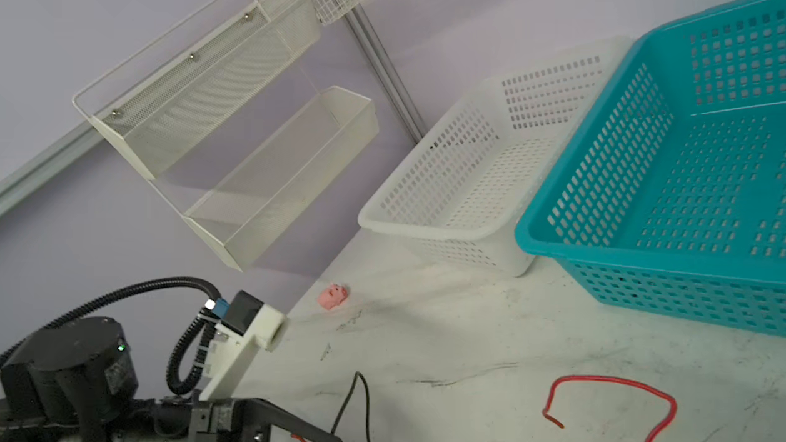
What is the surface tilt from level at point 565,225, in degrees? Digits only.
77
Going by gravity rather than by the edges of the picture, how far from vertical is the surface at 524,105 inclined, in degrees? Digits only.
15
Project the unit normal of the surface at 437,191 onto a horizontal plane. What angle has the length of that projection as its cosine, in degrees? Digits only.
14
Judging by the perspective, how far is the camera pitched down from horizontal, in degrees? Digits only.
25
